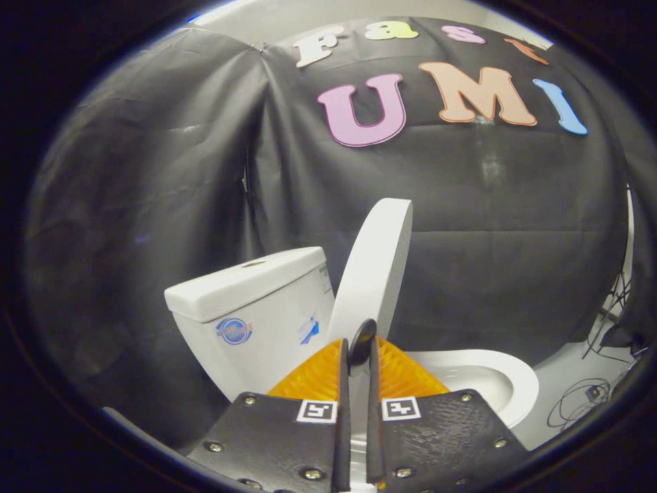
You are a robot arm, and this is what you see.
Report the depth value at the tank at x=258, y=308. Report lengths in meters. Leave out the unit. 0.293
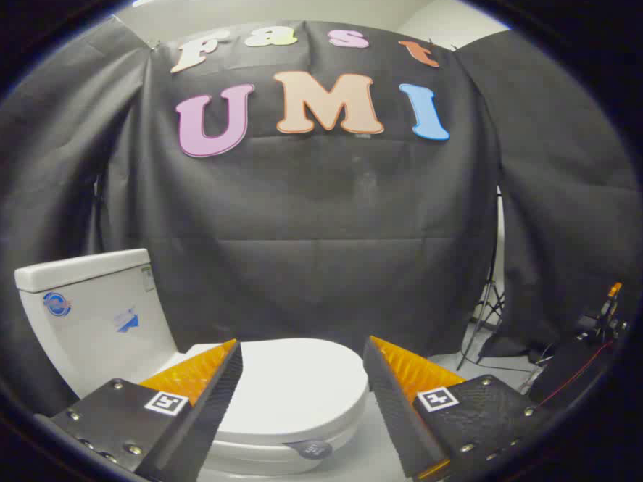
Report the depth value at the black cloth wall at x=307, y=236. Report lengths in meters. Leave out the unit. 0.711
